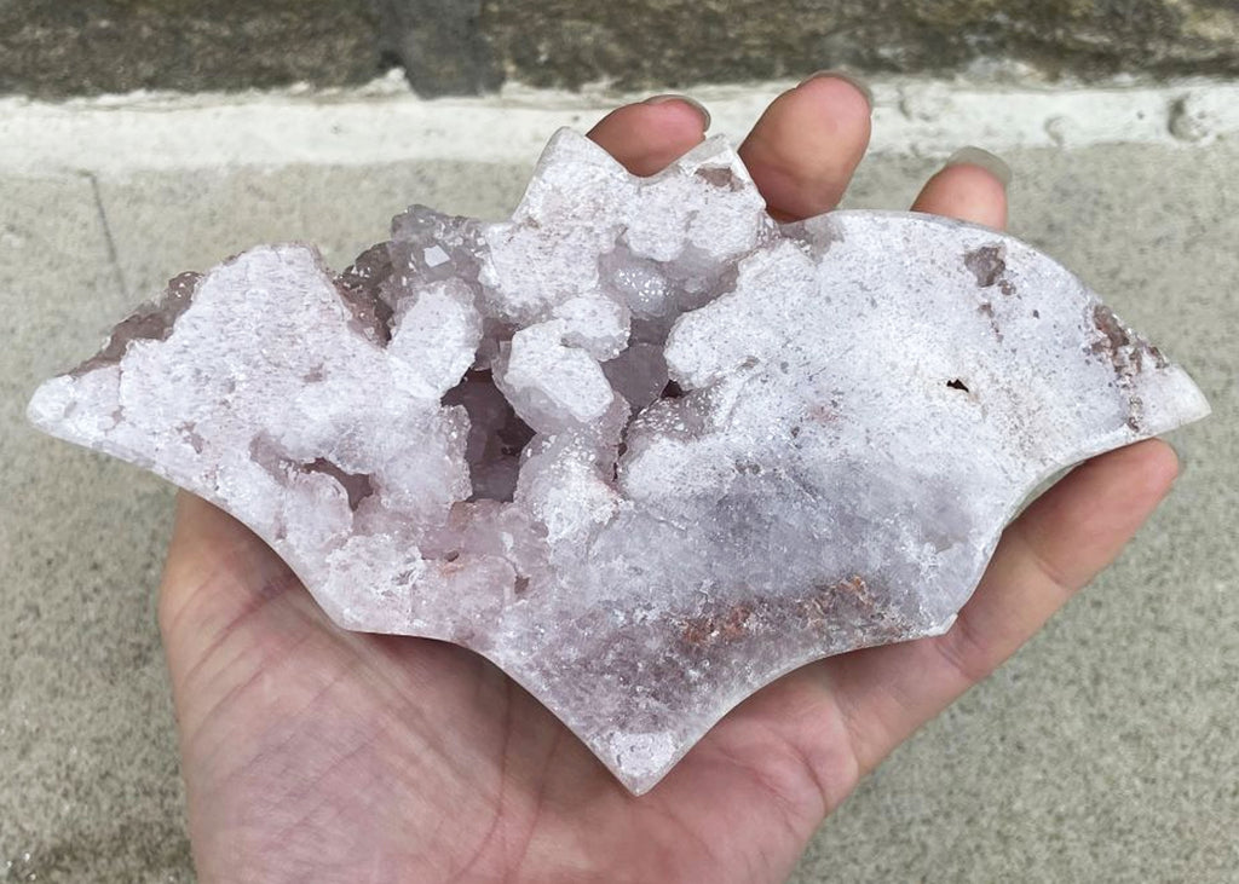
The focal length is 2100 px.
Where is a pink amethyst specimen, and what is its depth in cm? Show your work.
Pixel: (628, 426)
Edges: (30, 417), (1200, 409)
Span in pixels = sqrt((1200 - 30)^2 + (417 - 409)^2) = 1170 px
Actual span: about 16.8 cm
Depth = focal length * actual span / span in pixels = 2100 * 16.8 / 1170 = 30.2 cm
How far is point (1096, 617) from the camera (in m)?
0.369
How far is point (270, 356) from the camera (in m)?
0.297
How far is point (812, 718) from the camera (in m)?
0.319
